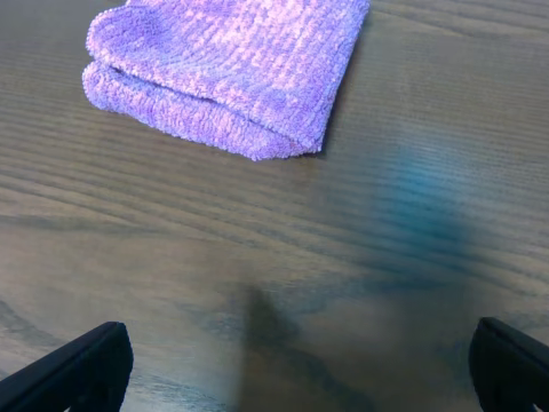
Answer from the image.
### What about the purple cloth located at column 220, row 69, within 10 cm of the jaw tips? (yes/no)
No

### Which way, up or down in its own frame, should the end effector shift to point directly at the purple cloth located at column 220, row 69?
Up

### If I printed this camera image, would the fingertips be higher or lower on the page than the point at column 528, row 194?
Lower

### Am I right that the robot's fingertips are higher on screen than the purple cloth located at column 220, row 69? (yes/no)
No

